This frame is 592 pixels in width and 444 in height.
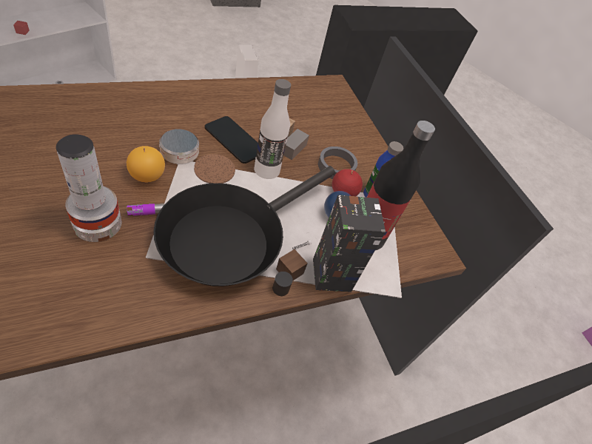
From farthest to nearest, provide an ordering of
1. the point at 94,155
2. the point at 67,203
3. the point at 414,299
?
the point at 414,299 > the point at 67,203 > the point at 94,155

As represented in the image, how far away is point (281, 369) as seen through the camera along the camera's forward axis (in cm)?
148.0

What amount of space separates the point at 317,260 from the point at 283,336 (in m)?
0.81

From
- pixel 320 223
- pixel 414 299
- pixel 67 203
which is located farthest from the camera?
pixel 414 299

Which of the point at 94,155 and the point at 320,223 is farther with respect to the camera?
the point at 320,223

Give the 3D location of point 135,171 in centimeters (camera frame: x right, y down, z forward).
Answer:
(-32.3, -10.2, 86.9)

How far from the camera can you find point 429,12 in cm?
205.8

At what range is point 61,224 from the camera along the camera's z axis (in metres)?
0.81

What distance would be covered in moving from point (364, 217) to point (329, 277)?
5.87 inches

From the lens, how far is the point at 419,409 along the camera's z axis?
148.2 centimetres

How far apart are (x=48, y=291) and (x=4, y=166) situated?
0.32 metres

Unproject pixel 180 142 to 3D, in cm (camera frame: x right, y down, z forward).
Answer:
(-25.5, -17.5, 95.5)

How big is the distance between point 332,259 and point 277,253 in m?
0.12

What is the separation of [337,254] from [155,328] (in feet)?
1.08

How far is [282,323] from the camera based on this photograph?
1.58 meters

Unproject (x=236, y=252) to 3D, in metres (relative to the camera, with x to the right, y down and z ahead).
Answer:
(-0.115, 0.059, 0.840)

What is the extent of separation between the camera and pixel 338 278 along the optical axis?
2.610ft

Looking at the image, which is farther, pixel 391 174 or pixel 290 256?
pixel 290 256

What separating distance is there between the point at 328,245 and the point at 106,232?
405mm

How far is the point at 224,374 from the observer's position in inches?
56.44

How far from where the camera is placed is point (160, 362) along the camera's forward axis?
1419 mm

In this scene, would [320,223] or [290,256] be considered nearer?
[290,256]

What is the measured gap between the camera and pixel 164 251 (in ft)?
2.58
